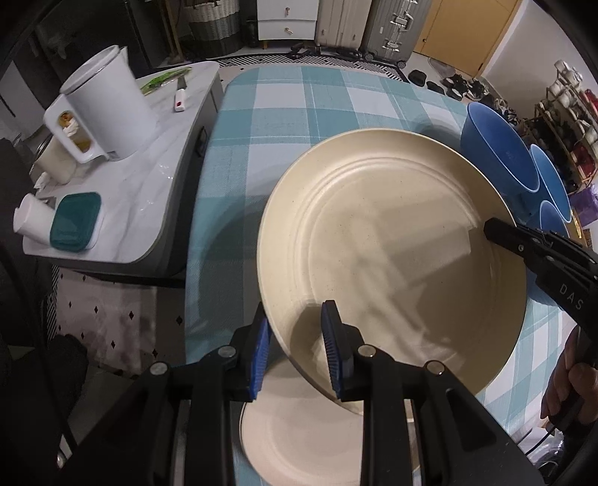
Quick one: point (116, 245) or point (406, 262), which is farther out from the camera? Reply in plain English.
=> Point (116, 245) is more distant.
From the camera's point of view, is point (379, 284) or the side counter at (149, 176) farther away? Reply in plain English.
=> the side counter at (149, 176)
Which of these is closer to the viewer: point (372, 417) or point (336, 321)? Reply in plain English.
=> Point (372, 417), it seems.
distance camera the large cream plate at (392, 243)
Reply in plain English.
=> Maybe 14.8 cm.
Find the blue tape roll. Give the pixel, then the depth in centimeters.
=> I'd need a view that shows the blue tape roll, and this one doesn't.
